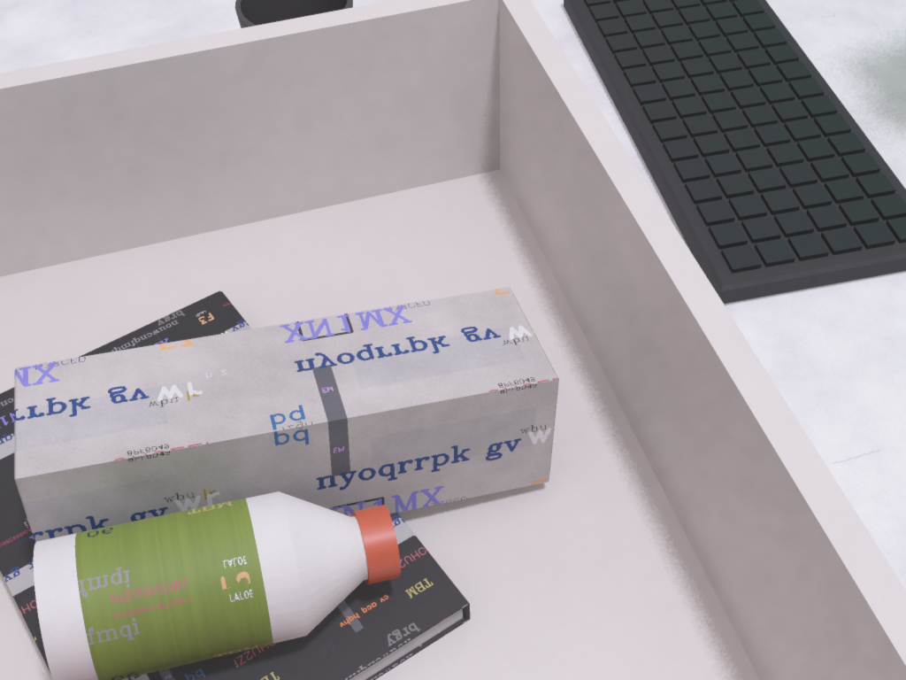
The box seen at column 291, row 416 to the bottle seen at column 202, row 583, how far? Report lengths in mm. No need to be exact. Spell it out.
seventy-seven millimetres

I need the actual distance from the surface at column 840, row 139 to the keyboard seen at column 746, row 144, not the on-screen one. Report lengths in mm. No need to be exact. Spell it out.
fifty-six millimetres

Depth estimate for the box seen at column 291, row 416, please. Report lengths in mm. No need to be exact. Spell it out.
four hundred seventy-seven millimetres

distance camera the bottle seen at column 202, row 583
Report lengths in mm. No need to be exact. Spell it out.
four hundred thirty-five millimetres

